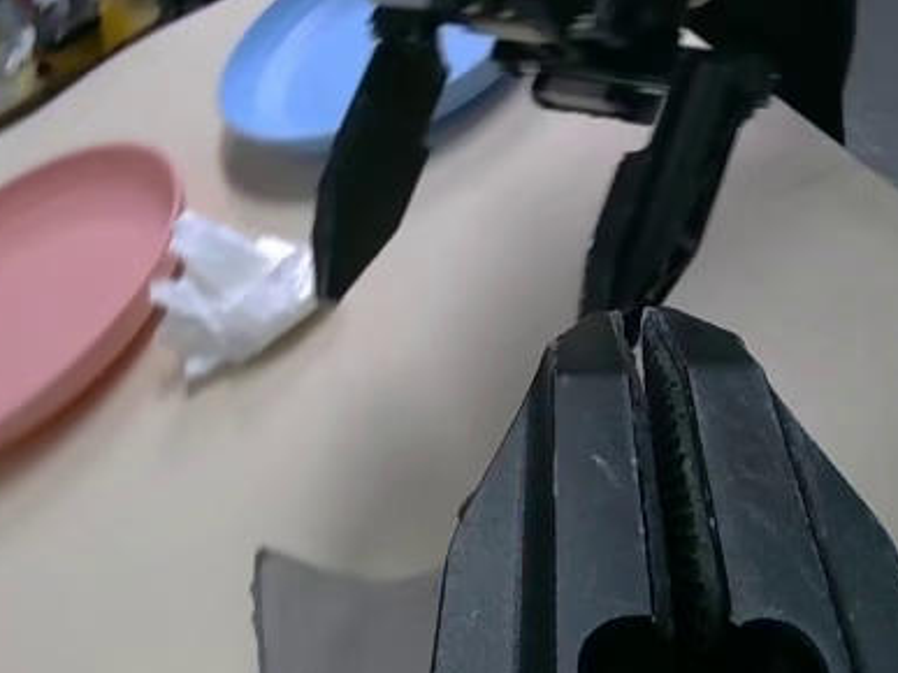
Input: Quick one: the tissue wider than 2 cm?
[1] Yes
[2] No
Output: 1
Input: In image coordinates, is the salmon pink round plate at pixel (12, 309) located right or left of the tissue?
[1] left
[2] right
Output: 1
